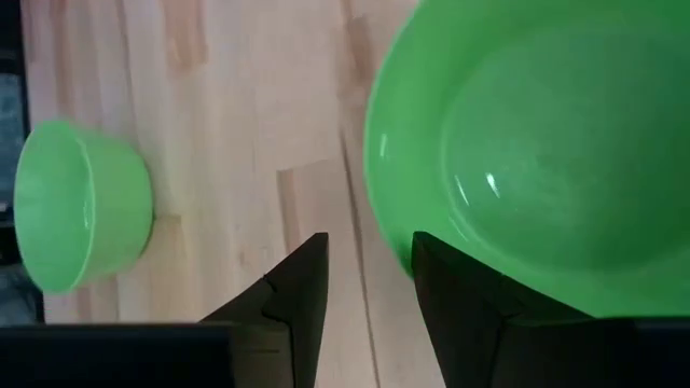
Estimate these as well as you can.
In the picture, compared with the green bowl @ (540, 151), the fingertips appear lower.
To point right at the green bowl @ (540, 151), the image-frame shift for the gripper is up.
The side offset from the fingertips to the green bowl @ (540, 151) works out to 6.1 cm right.
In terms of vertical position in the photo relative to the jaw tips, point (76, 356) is further down.
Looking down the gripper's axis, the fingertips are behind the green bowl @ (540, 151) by 2.9 cm.
